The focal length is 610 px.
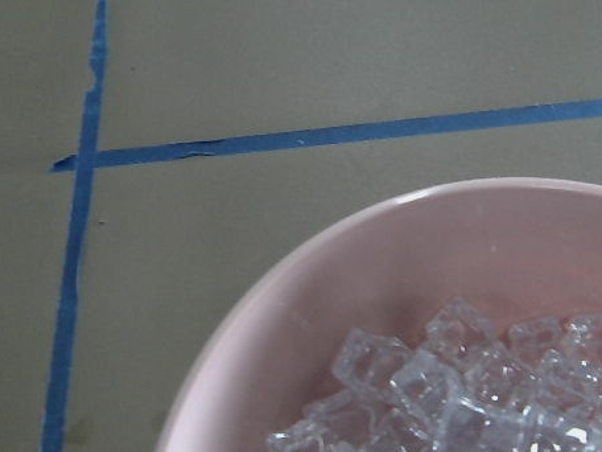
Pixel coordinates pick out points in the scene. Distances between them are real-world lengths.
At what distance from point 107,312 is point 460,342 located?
0.16 m

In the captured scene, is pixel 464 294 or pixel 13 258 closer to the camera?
pixel 464 294

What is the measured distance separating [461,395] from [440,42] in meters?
0.20

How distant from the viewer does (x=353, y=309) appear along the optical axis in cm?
21.6

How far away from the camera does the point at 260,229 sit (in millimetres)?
298

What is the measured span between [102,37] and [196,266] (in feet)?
0.53

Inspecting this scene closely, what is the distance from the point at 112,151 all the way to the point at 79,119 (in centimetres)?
3.1

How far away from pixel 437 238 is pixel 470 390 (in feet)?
0.18

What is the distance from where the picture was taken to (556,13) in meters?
0.33

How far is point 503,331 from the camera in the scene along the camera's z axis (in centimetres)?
22.3

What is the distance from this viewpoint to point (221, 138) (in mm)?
324

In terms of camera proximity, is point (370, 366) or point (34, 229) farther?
point (34, 229)

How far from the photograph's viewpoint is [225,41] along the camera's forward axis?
1.160 feet

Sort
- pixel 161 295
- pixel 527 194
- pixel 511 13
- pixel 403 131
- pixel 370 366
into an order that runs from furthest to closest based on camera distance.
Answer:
1. pixel 511 13
2. pixel 403 131
3. pixel 161 295
4. pixel 370 366
5. pixel 527 194

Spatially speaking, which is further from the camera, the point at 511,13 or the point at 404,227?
the point at 511,13

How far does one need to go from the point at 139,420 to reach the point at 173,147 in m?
0.14

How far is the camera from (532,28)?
33.0 centimetres

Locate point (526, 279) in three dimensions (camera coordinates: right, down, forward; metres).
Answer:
(0.081, 0.019, 0.215)

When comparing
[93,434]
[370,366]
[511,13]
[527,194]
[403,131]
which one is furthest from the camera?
[511,13]

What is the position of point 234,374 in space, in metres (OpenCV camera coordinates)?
(-0.020, 0.046, 0.187)

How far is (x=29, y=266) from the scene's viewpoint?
12.06 inches

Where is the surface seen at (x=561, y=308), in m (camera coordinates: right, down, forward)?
(0.096, 0.030, 0.219)

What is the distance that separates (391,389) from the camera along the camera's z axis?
0.21 metres
